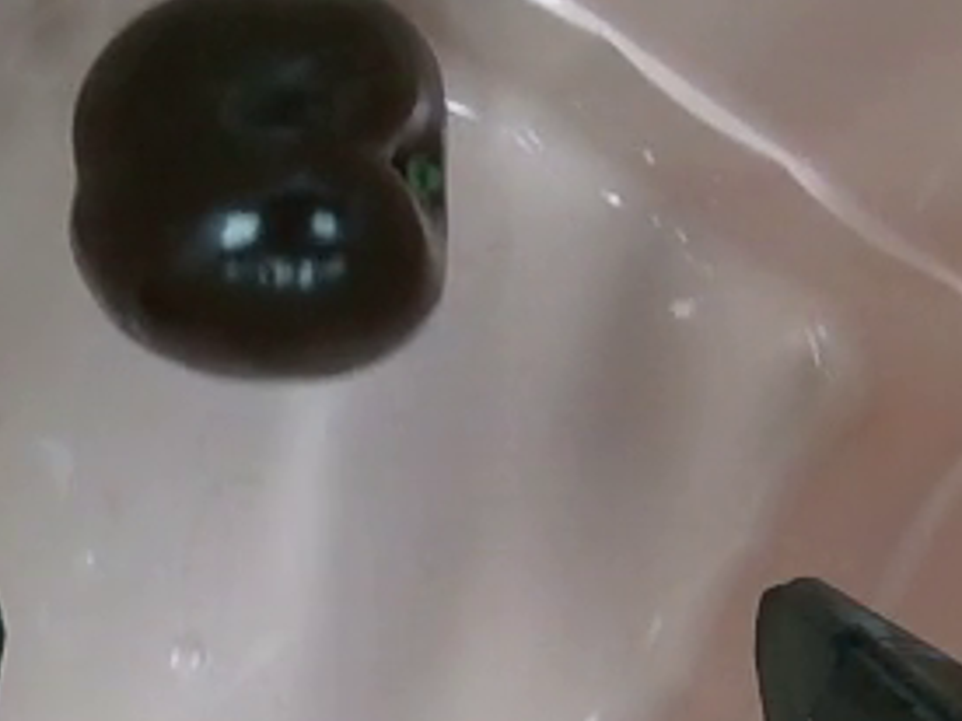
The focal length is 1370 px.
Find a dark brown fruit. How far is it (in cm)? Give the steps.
Pixel: (264, 120)
Opposite edges: (78, 176), (442, 176)
Size in pixels = 442 − 78 = 364 px
Physical size ≈ 5.7 cm
Distance = focal length × physical size ÷ size in pixels = 1370 × 5.7 ÷ 364 = 21.5 cm
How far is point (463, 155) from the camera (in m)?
0.255
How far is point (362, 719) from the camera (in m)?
0.264
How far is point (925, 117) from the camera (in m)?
0.188
